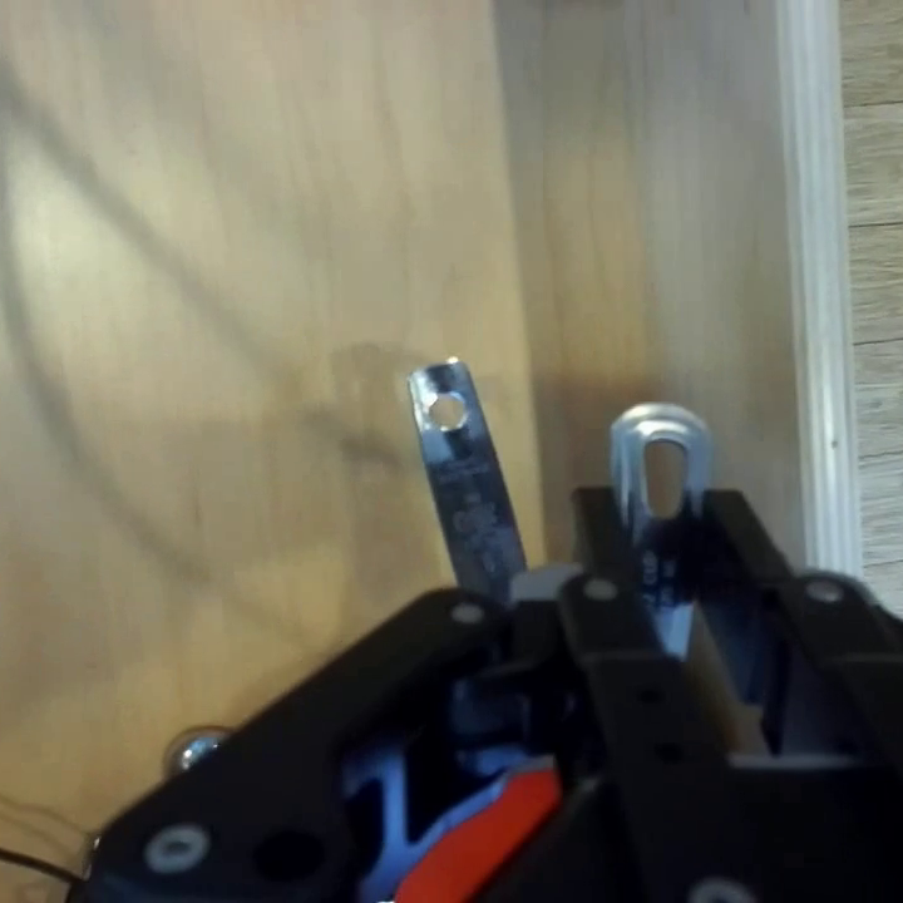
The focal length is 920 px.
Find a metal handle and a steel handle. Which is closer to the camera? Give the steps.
Metal handle: at (631, 462), depth ≈ 16.9 cm
Steel handle: at (472, 502), depth ≈ 21.3 cm
Depths: 16.9 < 21.3
Answer: metal handle
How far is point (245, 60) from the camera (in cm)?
23.4
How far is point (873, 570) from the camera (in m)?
1.08
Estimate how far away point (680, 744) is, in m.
0.09
